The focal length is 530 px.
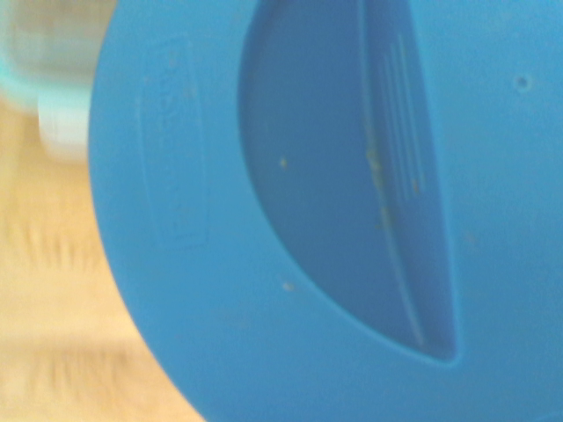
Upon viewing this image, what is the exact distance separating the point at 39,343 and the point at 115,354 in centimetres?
5.1

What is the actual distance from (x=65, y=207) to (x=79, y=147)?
0.148 feet

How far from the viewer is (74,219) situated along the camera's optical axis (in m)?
0.384

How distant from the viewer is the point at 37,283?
374 millimetres

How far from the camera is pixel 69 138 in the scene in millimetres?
384

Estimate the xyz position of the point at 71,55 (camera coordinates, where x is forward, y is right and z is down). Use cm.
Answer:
(37.2, -14.6, -10.4)

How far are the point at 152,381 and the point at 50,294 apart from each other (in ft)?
0.304

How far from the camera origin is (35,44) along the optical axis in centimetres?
36.8

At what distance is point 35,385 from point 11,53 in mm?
220

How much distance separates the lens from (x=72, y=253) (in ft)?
1.247

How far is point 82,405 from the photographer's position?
361 mm

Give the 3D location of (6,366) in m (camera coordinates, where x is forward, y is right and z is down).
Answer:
(0.361, -0.185, 0.107)

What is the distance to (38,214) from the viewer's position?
382 millimetres

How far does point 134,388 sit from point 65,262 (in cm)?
10.0

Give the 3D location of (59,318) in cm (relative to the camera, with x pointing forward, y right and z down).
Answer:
(37.1, -15.4, 7.8)

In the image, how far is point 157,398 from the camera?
0.367 meters

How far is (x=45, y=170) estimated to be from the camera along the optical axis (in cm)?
38.8

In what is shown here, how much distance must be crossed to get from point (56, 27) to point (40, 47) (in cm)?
2.1
